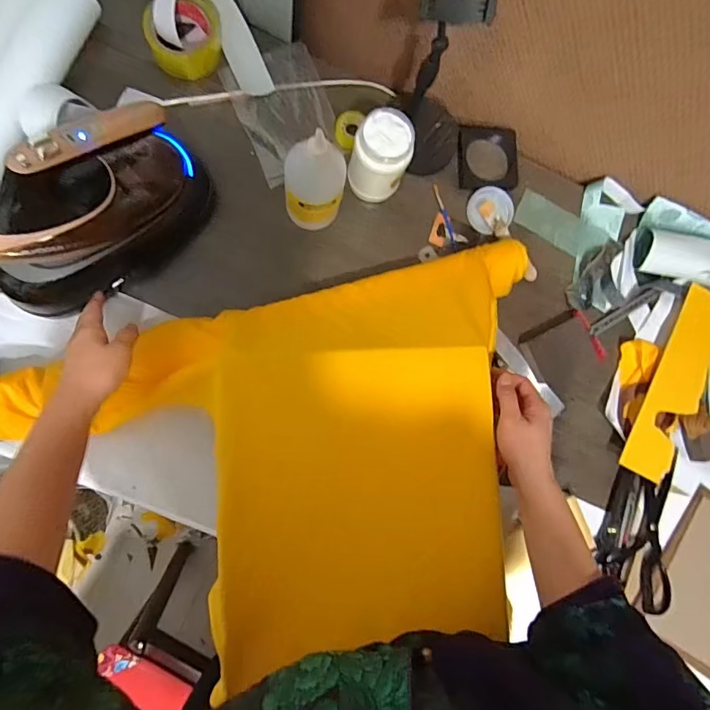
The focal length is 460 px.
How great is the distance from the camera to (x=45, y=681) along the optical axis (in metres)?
0.315

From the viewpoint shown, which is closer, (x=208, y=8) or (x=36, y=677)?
(x=36, y=677)

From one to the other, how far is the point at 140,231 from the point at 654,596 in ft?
2.923

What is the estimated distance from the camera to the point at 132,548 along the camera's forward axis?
4.196 feet

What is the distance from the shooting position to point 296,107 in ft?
2.239

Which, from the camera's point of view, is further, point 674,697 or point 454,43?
point 454,43

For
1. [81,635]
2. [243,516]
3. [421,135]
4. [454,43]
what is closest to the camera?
[81,635]

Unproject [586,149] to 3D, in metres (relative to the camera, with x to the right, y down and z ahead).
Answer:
(0.353, -0.313, 0.699)

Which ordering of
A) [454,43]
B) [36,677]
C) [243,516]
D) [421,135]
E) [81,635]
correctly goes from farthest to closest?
[421,135], [454,43], [243,516], [81,635], [36,677]

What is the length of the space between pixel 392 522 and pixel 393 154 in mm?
456

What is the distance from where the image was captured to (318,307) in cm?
59.5

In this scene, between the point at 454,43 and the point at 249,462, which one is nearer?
the point at 249,462

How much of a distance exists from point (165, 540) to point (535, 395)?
1.156m

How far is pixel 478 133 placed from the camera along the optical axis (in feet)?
2.336

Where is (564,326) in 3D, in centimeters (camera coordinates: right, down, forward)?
(32.3, -4.3, 70.6)

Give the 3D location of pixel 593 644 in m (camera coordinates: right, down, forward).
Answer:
(0.206, 0.250, 0.397)

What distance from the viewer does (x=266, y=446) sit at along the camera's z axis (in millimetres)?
502

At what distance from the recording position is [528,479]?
49.7 centimetres

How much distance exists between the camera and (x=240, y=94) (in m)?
0.676

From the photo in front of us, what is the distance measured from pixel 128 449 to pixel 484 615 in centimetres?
49.5

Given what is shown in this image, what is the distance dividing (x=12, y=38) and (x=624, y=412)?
1.035m

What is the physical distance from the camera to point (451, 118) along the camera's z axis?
0.717 metres

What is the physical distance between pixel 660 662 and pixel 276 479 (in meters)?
0.375
